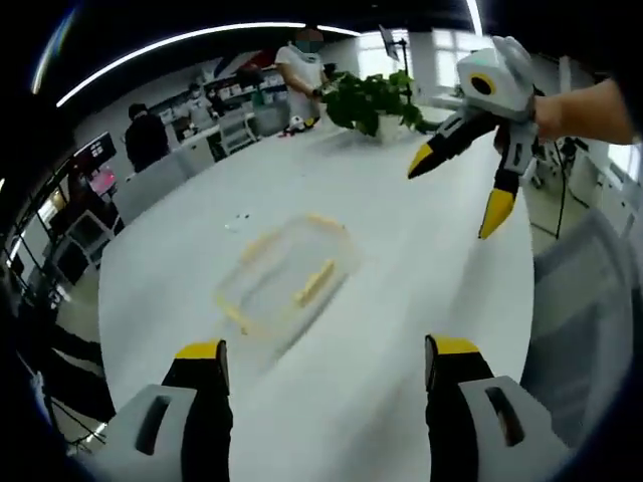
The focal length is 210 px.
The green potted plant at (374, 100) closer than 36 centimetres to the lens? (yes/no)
no
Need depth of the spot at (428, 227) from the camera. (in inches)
14 inches
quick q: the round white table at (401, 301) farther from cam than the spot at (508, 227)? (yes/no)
no
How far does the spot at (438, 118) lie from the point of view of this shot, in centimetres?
107 centimetres
